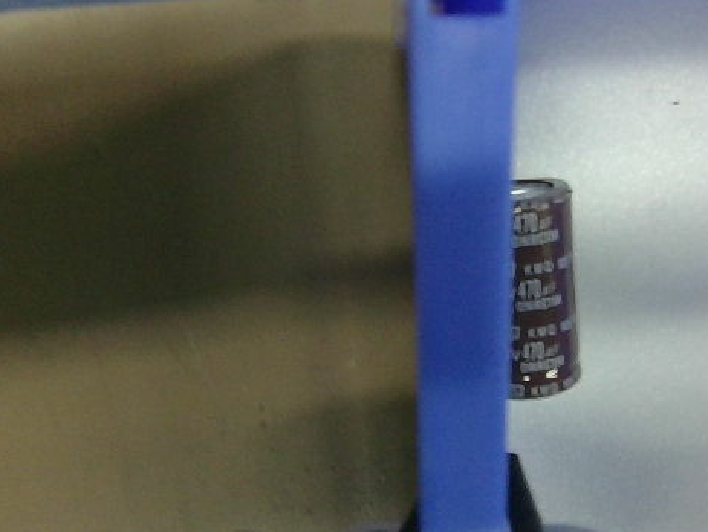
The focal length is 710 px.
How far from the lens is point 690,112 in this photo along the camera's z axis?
0.18 meters

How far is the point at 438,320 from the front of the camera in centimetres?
9.0

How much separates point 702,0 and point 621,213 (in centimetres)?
5.7

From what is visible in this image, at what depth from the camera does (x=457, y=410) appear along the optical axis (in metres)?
0.09

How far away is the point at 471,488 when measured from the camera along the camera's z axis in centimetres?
9.8

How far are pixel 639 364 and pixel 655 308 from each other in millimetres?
18

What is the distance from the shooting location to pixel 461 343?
0.298ft

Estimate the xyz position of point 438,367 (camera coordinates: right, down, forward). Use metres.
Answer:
(0.011, 0.013, 0.093)

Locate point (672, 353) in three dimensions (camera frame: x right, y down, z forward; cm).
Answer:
(9.2, 2.6, 19.9)

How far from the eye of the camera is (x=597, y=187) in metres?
0.19

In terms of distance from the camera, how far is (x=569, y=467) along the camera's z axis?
0.731 feet

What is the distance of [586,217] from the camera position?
7.40 inches

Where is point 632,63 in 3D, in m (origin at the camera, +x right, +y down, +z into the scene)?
(0.071, -0.052, 0.177)

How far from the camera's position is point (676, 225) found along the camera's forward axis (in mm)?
189
